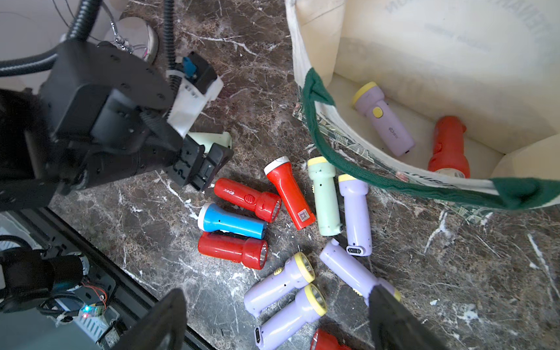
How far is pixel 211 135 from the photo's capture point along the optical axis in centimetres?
41.5

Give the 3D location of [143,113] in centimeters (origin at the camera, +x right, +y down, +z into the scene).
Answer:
(-10.3, -4.3, 16.4)

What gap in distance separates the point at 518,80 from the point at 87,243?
77.2 cm

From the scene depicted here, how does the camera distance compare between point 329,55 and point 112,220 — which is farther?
point 112,220

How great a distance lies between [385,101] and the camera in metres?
0.388

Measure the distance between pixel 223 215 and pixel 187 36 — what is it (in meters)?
0.394

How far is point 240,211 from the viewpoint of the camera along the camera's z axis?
1.360ft

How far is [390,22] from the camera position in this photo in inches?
11.78

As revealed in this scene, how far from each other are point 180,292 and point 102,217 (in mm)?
509

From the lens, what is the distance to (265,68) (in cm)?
44.9

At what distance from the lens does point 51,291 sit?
38.5cm

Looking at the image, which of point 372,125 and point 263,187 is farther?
point 263,187

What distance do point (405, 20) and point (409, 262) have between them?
32.7 centimetres

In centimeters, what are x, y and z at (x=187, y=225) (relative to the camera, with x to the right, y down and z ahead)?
(-18.2, 9.3, 43.0)

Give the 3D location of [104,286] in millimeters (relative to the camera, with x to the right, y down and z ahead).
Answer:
(-353, 208, 434)

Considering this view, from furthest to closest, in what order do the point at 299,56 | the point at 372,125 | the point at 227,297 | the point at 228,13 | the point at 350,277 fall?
the point at 228,13, the point at 227,297, the point at 372,125, the point at 350,277, the point at 299,56

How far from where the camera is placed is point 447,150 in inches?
12.01

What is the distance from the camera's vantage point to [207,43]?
1.586 feet

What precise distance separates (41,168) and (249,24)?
1.457ft

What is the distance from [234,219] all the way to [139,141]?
22.3cm

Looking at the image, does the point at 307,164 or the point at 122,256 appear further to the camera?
the point at 122,256

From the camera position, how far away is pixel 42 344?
0.448 metres

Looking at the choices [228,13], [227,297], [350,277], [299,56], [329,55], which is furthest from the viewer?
[228,13]
